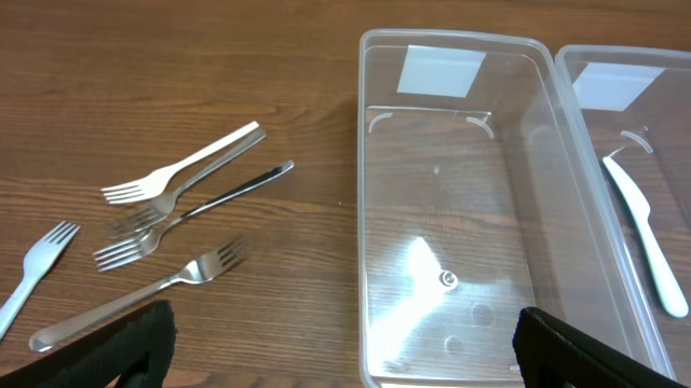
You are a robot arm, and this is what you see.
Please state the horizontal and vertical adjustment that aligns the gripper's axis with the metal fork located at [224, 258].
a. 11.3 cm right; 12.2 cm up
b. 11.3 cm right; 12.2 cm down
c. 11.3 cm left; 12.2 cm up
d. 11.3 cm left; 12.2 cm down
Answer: d.
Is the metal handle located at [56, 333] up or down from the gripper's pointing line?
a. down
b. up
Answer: a.
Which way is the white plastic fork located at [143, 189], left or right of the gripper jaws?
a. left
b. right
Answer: a.
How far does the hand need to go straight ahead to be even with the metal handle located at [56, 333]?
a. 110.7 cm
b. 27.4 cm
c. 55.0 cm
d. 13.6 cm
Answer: d.
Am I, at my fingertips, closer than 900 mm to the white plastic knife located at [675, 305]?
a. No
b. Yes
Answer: b.
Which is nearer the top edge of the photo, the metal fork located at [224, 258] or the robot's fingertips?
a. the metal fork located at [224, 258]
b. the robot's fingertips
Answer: a.
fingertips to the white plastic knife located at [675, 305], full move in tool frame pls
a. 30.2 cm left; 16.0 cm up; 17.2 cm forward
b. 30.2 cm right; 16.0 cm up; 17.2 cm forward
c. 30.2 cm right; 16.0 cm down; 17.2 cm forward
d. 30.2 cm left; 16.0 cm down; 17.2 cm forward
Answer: c.
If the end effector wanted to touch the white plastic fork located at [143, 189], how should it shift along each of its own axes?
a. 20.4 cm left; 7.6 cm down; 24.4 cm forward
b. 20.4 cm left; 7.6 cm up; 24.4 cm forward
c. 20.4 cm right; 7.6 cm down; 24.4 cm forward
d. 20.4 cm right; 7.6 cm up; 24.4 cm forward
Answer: a.
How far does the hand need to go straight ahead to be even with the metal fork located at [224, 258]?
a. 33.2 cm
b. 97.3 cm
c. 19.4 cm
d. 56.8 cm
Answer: c.
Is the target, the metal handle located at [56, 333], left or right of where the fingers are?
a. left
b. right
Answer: a.
